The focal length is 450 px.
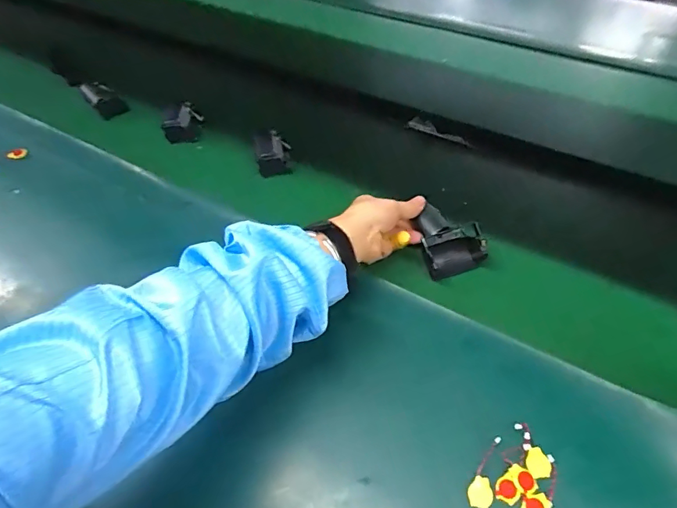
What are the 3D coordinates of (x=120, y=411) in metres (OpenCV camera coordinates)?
(-0.132, 0.096, 0.285)

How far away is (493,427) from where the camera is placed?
0.407m

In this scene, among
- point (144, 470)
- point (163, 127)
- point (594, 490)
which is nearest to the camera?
point (594, 490)

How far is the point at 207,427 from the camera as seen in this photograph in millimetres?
445

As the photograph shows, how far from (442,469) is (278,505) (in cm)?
14.9

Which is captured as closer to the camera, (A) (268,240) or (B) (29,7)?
(A) (268,240)

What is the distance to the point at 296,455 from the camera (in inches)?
16.90

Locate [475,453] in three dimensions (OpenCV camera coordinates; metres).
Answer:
(0.124, 0.180, 0.400)

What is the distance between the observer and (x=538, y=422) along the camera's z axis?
40.4 centimetres

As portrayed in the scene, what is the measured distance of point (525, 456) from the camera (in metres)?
0.390

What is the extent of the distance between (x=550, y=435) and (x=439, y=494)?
0.375 ft

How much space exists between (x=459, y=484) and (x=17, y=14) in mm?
1712

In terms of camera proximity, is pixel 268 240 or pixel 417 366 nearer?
pixel 268 240

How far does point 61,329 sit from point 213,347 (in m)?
0.097

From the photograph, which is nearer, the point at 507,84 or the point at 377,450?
the point at 377,450

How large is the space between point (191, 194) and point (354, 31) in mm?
648

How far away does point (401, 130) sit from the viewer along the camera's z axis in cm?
73.6

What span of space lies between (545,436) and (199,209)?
529 mm

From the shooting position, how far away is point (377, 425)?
17.06 inches

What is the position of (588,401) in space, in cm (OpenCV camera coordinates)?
(23.2, 13.6, 40.3)

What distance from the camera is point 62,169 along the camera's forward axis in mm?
755

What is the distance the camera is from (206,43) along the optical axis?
3.530 feet

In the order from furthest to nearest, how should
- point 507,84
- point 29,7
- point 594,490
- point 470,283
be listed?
point 29,7
point 507,84
point 470,283
point 594,490
